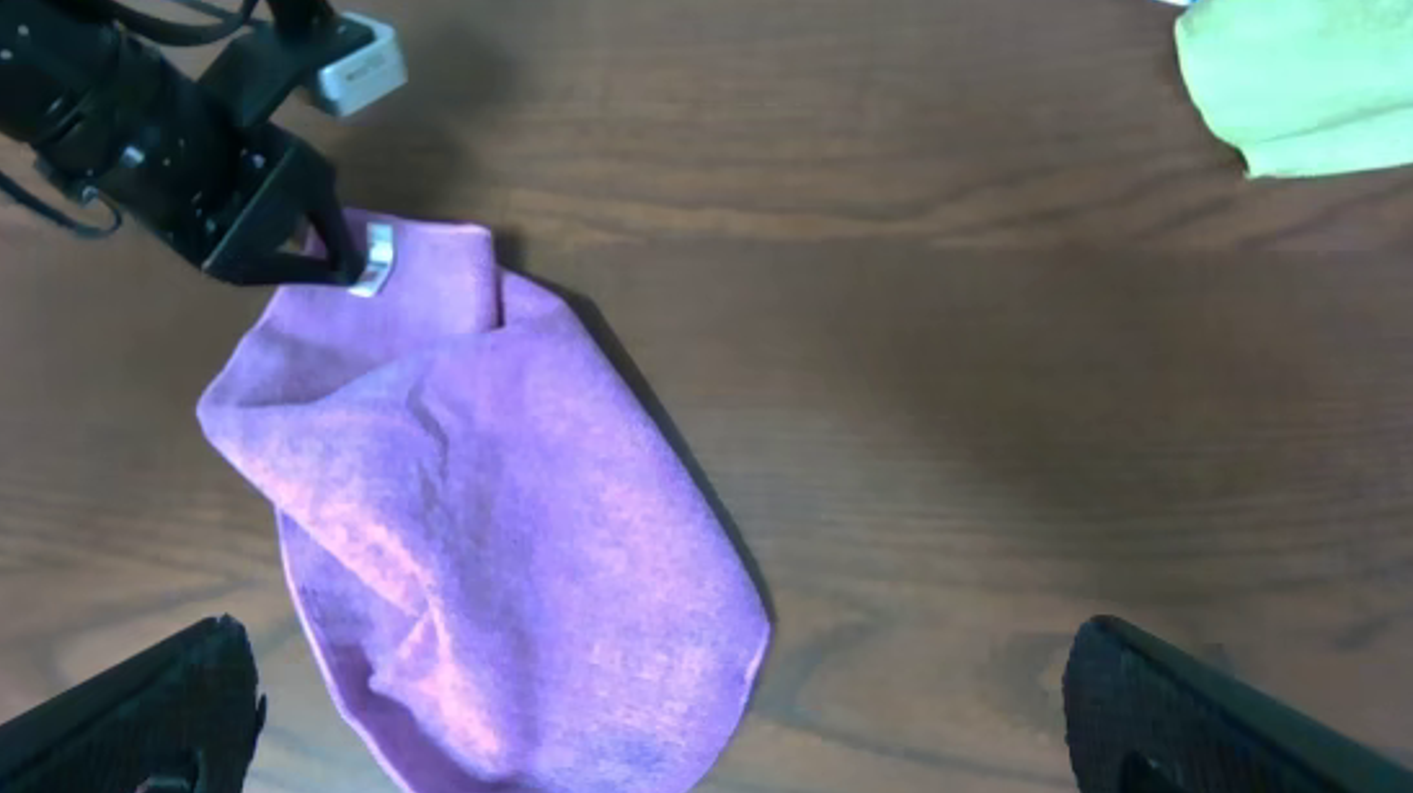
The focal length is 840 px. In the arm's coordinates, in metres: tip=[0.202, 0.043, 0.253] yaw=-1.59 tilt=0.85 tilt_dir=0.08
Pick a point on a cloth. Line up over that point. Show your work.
Cloth: at (528, 600)
Going straight down, the gripper lands at: (724, 734)
Error right in the image ≈ -0.078 m
Error up in the image ≈ 0.050 m
Image right, in the arm's axes = (cos(yaw), sin(yaw)) = (cos(-1.59), sin(-1.59)) = (-0.019, -1.000)
Image up, in the arm's axes = (-sin(yaw), cos(yaw)) = (1.000, -0.019)
Move = error right × image right + error up × image up = -0.078 × (-0.019, -1.000) + 0.050 × (1.000, -0.019) = (0.051, 0.077) m
New position = tip + move = (0.202, 0.043) + (0.051, 0.077) = (0.253, 0.120) m
Distance to move = √(0.051² + 0.077²) = 0.092 m
Lined up before the move (within 0.02 m)? 0.092 ≥ 0.02, so no
